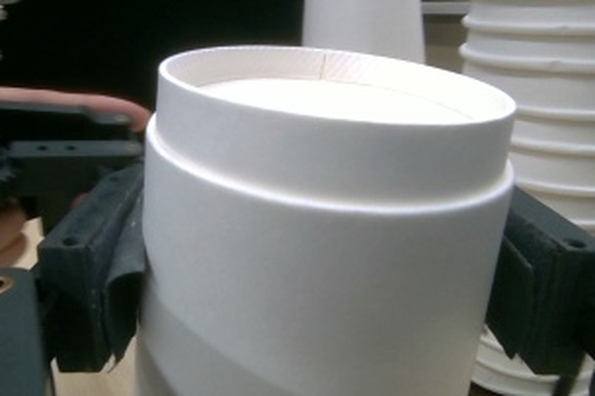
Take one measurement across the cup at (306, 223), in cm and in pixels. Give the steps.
Actual span ≈ 5.7 cm
Opposite edges: (142, 218), (501, 231)
Apparent span = sqrt((501 - 142)^2 + (231 - 218)^2) = 359 px
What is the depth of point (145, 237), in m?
0.073
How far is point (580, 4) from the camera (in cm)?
14.6
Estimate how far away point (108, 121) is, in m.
0.185
